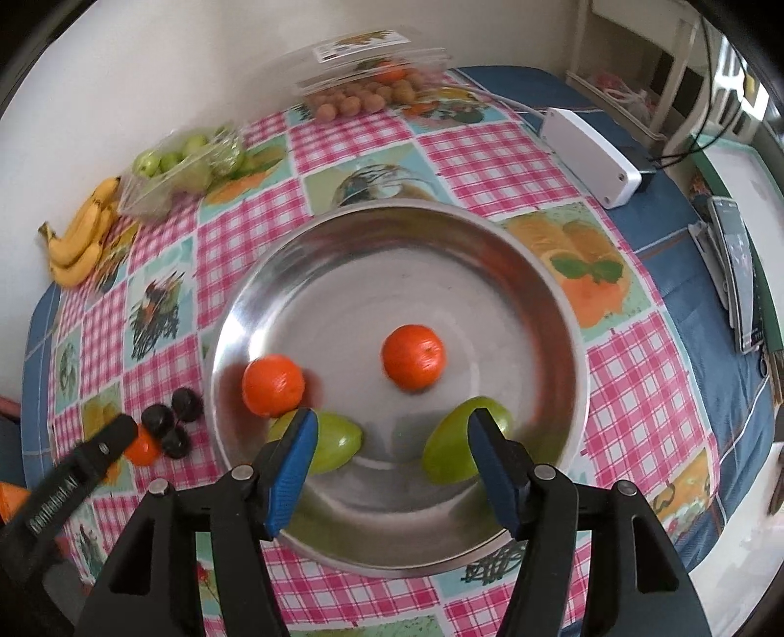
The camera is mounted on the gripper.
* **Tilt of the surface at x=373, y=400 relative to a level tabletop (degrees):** 1°
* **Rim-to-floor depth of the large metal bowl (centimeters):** 3.1 centimeters
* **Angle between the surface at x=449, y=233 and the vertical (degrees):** 30°
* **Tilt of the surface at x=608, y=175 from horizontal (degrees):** 83°
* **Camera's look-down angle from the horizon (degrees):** 67°
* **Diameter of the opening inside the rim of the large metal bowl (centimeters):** 21.7 centimeters
